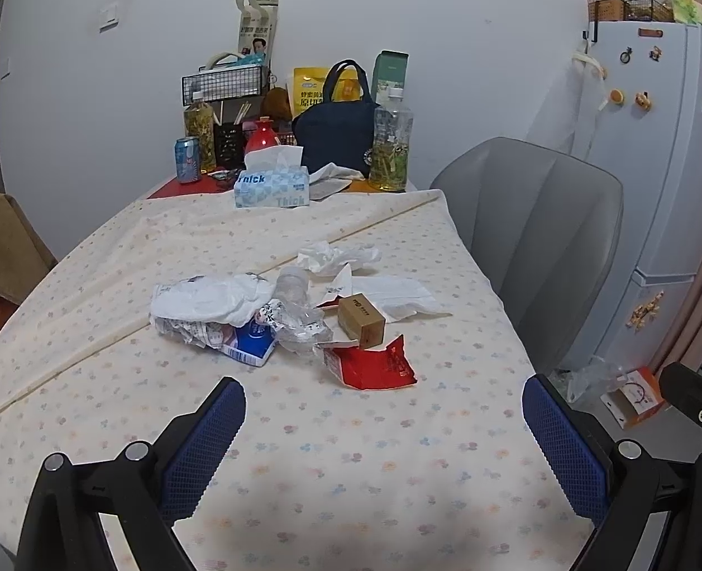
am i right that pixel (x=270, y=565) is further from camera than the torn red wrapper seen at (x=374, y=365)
No

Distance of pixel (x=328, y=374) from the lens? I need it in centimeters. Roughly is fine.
Around 29 cm.

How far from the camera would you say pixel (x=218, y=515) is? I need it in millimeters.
About 176 mm from the camera.

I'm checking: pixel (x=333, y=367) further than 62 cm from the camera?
No

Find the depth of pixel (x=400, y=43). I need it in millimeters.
Depth: 907 mm.

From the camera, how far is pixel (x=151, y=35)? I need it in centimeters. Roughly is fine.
Estimated at 80 cm.

